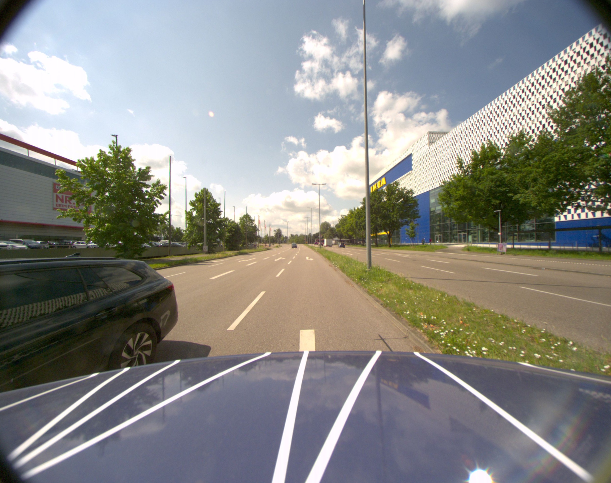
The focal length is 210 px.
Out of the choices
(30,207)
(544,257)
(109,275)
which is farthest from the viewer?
(30,207)

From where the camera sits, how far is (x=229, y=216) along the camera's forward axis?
35937mm

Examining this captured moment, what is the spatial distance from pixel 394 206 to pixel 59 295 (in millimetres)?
50316

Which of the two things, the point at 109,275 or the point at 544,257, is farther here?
the point at 544,257

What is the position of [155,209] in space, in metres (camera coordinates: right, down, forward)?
(-12.49, -2.84, 17.70)

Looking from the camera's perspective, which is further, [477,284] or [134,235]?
[134,235]

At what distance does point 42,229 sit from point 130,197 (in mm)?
74349

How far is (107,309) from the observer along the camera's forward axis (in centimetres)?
231

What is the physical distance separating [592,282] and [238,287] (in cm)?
1462

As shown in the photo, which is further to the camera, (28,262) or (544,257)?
(544,257)

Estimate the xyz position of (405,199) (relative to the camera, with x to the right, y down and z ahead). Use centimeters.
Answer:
(2136, -959, 4648)

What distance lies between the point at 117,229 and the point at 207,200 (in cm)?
1769

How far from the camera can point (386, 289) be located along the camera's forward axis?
6306 millimetres

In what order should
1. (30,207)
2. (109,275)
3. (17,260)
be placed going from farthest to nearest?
1. (30,207)
2. (17,260)
3. (109,275)

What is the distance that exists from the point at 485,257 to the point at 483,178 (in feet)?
46.9

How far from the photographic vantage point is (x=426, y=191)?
205 feet

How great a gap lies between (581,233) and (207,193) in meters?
53.8

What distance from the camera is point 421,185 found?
6500 cm

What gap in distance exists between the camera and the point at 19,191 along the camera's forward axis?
55.9 m

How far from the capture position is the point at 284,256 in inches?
1017

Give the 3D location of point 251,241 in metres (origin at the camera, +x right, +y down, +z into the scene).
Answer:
(-15.31, -0.59, 59.74)

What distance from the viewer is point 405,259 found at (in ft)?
63.3

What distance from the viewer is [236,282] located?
9255 mm
